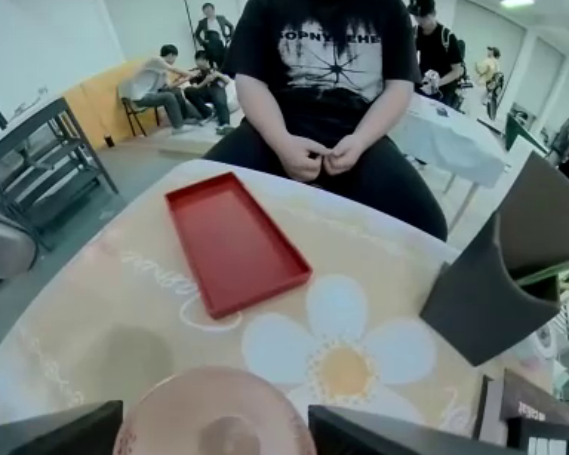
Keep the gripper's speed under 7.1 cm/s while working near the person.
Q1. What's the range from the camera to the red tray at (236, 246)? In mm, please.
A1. 239 mm

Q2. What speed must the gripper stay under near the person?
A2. 7.1 cm/s

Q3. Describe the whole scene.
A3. A robot's wrist or hand-held gripper camera looks across a tabletop with a printed pattern, with a few objects on it and a person in dark clothes sitting on the far side. Behind, several other people sit or stand in a bright indoor room with more furniture.

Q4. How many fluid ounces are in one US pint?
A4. There are 16 US fluid ounces in one US pint.

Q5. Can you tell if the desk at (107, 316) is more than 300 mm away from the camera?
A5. No

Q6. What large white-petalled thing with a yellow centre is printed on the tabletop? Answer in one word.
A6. Flower

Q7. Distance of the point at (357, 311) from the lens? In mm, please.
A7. 200 mm

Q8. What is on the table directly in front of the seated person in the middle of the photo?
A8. It is a shallow, rectangular red tray.

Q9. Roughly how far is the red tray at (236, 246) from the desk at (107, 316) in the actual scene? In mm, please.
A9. 157 mm

